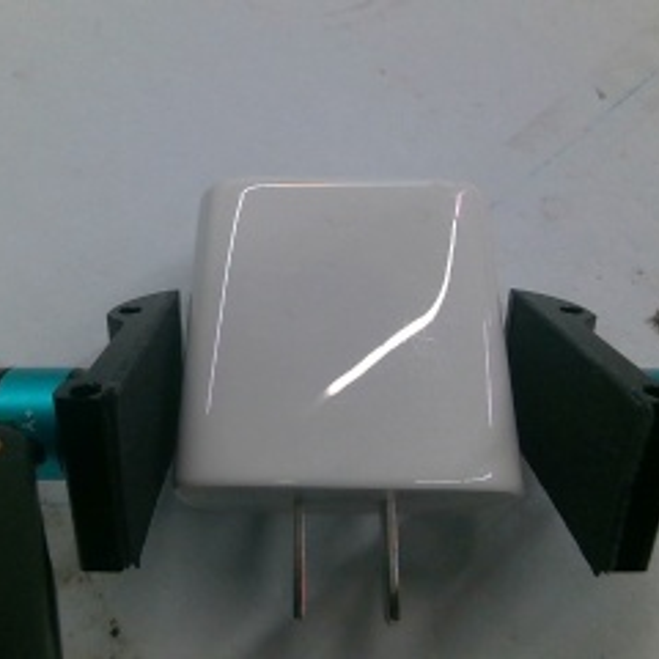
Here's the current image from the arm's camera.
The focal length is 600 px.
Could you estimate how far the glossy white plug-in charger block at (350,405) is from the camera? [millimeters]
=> I'd say 74 millimeters.
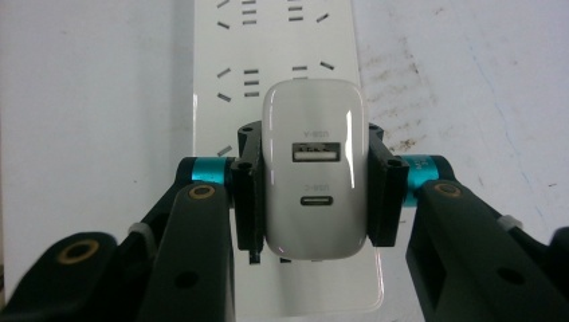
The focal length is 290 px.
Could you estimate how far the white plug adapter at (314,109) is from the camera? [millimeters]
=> I'd say 92 millimeters.
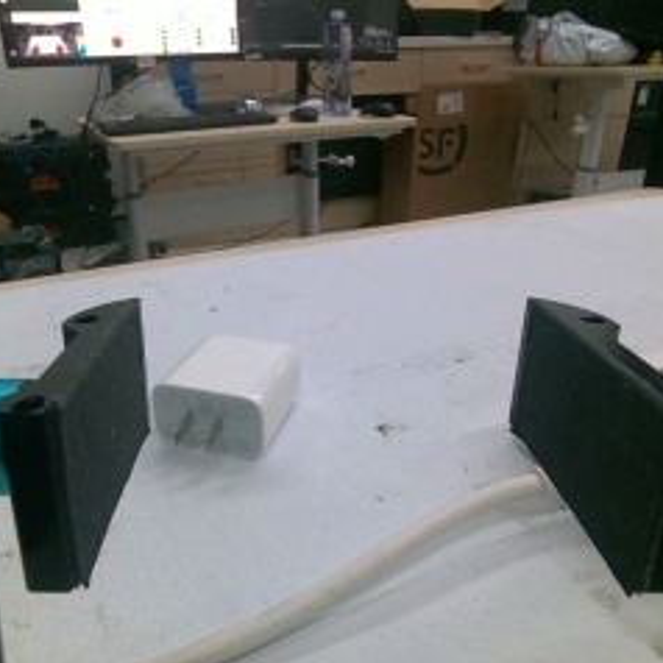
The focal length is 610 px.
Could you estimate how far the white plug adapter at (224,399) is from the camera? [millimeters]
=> I'd say 229 millimeters.
